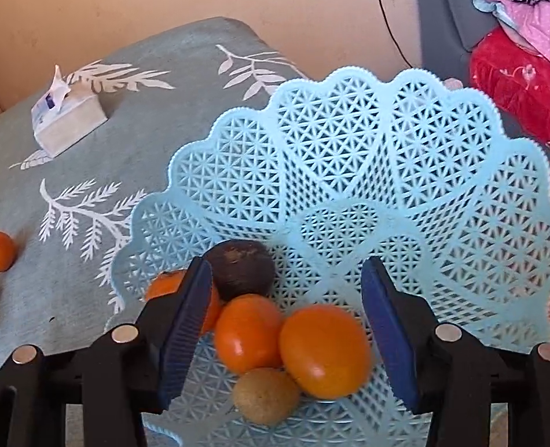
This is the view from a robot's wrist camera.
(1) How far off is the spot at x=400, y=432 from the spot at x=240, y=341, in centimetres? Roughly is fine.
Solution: around 8 cm
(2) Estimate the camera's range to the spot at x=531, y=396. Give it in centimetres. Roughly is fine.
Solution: around 6 cm
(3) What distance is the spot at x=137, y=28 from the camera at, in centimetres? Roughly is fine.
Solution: around 100 cm
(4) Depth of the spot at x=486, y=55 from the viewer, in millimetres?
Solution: around 1036 mm
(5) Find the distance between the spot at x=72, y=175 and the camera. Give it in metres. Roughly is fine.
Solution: around 0.35 m
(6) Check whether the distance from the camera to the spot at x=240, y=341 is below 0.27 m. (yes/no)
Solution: yes
